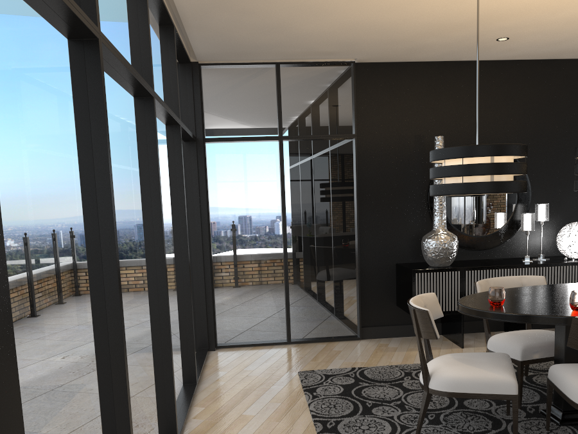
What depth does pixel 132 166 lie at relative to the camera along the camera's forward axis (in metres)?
2.80

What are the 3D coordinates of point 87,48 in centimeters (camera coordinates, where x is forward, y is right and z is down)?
(213, -72, -60)

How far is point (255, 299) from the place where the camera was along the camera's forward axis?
5.63m

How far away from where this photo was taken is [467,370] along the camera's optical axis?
3.10m

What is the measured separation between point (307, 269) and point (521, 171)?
2876 mm

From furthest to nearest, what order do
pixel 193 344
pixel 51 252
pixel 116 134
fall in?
pixel 193 344, pixel 116 134, pixel 51 252

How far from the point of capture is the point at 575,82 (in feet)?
19.1

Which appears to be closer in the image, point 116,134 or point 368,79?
point 116,134

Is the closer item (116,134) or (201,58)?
(116,134)

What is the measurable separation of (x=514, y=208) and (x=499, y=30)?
184cm

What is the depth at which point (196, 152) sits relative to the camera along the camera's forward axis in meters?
5.42

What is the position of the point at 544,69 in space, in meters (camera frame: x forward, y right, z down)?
(5.81, 2.54, -1.46)

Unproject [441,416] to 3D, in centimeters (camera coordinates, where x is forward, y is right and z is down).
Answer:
(349, 97, 127)

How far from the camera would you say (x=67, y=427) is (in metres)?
1.63

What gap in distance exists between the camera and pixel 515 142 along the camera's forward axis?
19.0 ft

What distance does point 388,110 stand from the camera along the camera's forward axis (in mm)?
5703

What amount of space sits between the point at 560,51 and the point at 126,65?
4499 mm

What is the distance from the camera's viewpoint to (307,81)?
5632 millimetres

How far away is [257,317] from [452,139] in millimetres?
2641

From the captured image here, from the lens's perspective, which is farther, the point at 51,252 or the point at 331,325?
the point at 331,325

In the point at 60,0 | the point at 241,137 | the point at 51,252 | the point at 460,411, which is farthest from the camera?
the point at 241,137

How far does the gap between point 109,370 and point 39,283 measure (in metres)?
0.73

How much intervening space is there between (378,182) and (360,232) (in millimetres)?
521
